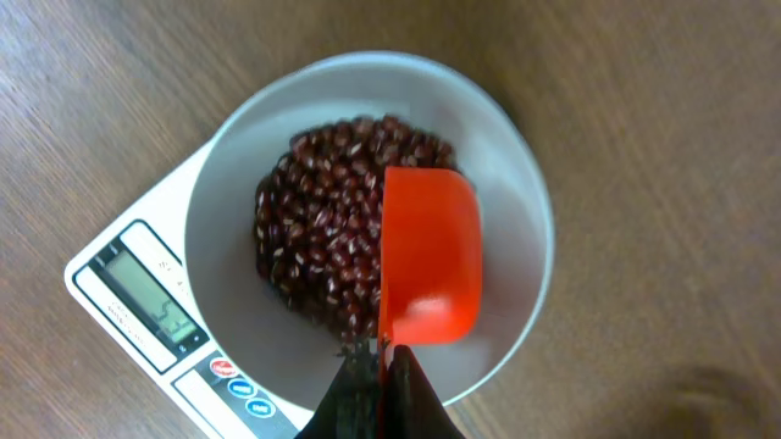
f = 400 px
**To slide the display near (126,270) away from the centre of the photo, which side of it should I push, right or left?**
Right

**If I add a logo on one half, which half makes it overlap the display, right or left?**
Left

